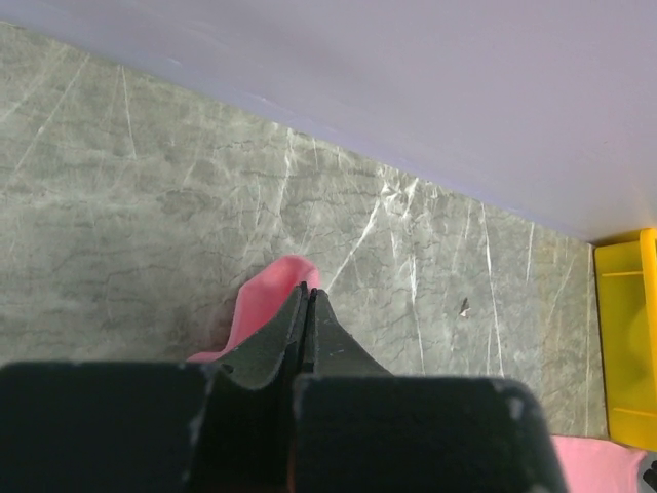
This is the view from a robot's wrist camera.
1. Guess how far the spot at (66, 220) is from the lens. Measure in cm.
That's 15cm.
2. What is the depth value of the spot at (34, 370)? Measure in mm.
About 34mm from the camera.
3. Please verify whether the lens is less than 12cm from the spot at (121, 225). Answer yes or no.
no
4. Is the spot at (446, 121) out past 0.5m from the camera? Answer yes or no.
no
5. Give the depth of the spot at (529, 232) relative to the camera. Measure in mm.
Approximately 385mm.
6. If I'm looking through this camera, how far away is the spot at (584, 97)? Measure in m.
The depth is 0.20m.
